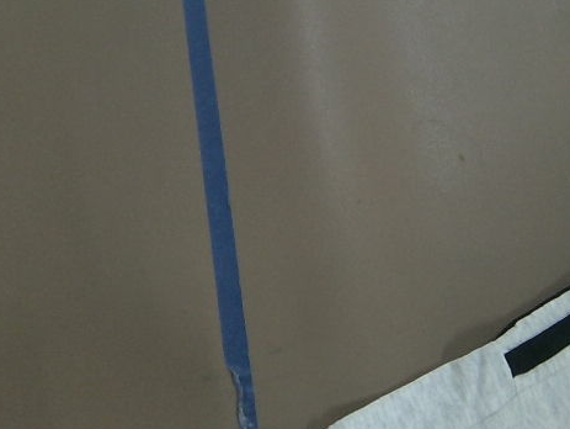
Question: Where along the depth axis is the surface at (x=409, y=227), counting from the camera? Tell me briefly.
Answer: Approximately 0.264 m.

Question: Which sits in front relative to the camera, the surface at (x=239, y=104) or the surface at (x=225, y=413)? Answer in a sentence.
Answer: I'd say the surface at (x=225, y=413).

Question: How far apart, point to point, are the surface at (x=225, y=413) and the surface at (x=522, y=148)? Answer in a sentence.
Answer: That's roughly 0.195 m.

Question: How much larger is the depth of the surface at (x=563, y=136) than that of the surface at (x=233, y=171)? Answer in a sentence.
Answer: The gap is 0.046 m.

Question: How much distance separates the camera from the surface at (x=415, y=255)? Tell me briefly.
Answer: About 0.261 m from the camera.

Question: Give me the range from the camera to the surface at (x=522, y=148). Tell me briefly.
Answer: Roughly 0.291 m.

